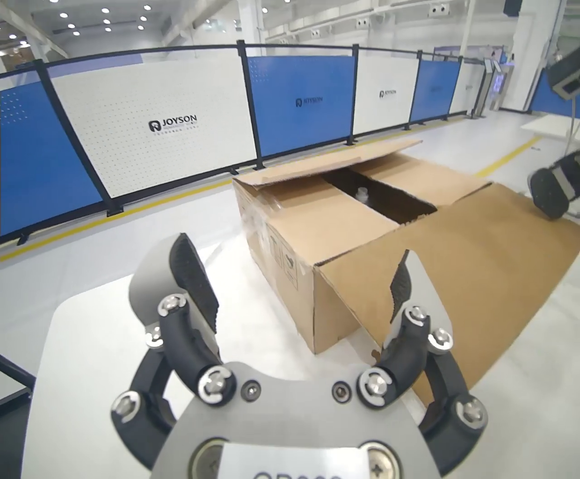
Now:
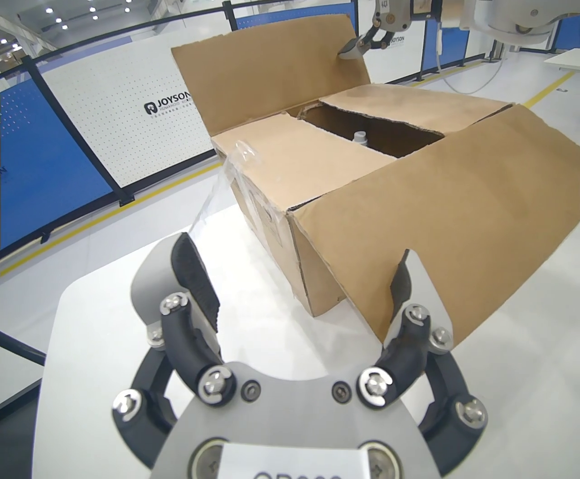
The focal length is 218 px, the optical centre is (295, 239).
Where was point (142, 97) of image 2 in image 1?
[148, 114]
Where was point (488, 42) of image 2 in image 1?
[470, 100]
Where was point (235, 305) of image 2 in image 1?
[237, 339]
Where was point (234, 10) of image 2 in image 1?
[246, 49]
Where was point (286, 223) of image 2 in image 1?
[311, 275]
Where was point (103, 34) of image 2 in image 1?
[115, 52]
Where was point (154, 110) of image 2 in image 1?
[157, 128]
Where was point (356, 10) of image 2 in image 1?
[356, 64]
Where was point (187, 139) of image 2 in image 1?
[186, 159]
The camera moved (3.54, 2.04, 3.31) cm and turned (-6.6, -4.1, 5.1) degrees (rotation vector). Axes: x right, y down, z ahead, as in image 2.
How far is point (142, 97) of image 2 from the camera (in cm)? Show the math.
Match in image 1: (148, 114)
Lens distortion: too large to triangulate
Depth by eye ≈ 164.3 cm
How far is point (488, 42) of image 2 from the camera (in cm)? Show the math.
Match in image 1: (470, 100)
Lens distortion: too large to triangulate
Depth by eye ≈ 357.1 cm
